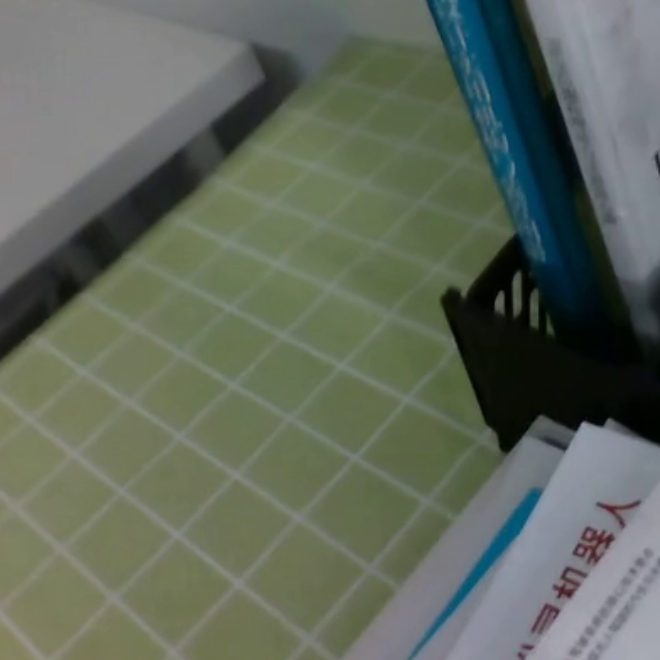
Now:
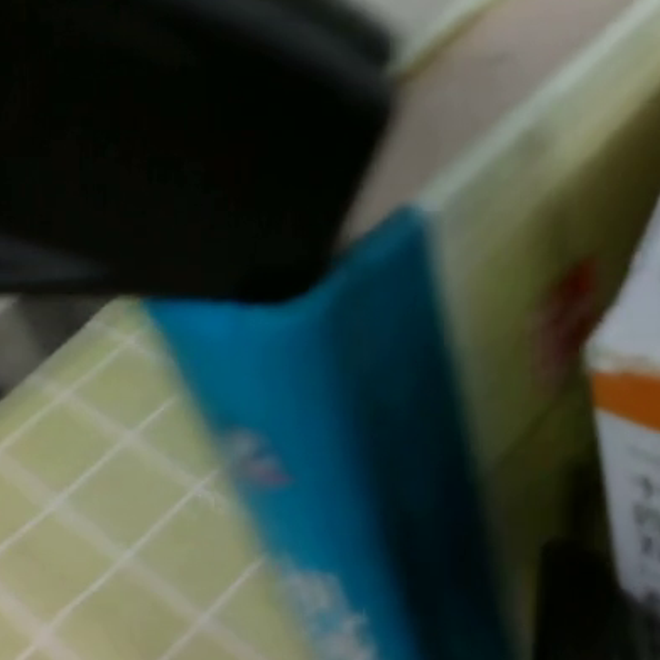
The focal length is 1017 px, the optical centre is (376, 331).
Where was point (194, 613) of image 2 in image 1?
[365, 251]
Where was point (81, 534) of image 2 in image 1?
[286, 218]
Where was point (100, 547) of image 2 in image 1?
[299, 223]
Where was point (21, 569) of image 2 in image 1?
[249, 239]
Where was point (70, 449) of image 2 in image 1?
[273, 174]
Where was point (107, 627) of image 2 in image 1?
[308, 263]
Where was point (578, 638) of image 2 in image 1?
on the gripper
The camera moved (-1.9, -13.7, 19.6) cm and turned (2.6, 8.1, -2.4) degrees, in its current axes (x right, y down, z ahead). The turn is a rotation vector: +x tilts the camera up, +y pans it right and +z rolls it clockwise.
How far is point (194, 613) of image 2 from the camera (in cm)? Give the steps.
Match in image 1: (365, 251)
Lens distortion: small
Corrected for the turn = (365, 251) rotated by (-2.6, -8.1, 2.4) degrees = (223, 293)
Shift in y = 293 - 613 = -320 px
Pixels from centre = 293 - 331 = -38 px
Depth = (focal length · move down - pixels from centre · move ahead) / shift = (1017 · (-13.7) - (-38) · 19.6) / (-320) = (-13932.9 - (-744.8)) / (-320) = -13188.1 / (-320) = 41.2 cm
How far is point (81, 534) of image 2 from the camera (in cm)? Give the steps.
Match in image 1: (286, 218)
Lens distortion: small
Corrected for the turn = (286, 218) rotated by (-2.6, -8.1, 2.4) degrees = (143, 256)
Shift in y = 256 - 534 = -278 px
Pixels from centre = 256 - 331 = -75 px
Depth = (focal length · move down - pixels from centre · move ahead) / shift = (1017 · (-13.7) - (-75) · 19.6) / (-278) = (-13932.9 - (-1470)) / (-278) = -12462.9 / (-278) = 44.8 cm
